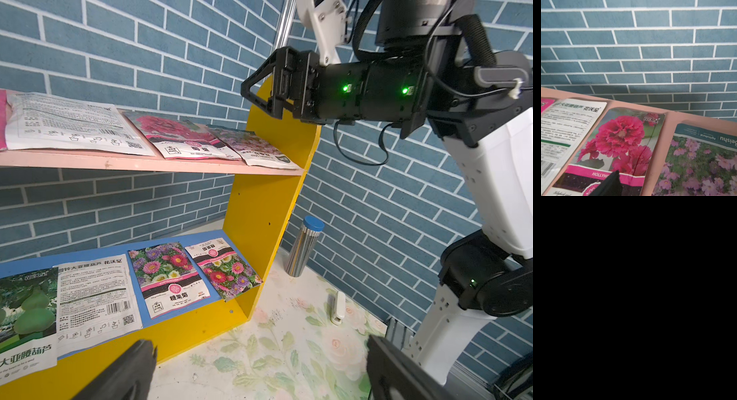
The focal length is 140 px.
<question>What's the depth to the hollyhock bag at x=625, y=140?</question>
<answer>Approximately 23 centimetres</answer>
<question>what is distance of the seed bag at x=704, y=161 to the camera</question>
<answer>Approximately 18 centimetres</answer>
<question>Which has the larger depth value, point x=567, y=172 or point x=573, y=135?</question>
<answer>Point x=573, y=135</answer>
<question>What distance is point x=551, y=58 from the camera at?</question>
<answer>Approximately 52 centimetres</answer>
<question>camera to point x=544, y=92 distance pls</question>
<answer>Approximately 39 centimetres</answer>
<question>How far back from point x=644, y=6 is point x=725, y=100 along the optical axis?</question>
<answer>Approximately 8 centimetres</answer>
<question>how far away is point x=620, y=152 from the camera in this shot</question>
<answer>Approximately 22 centimetres</answer>
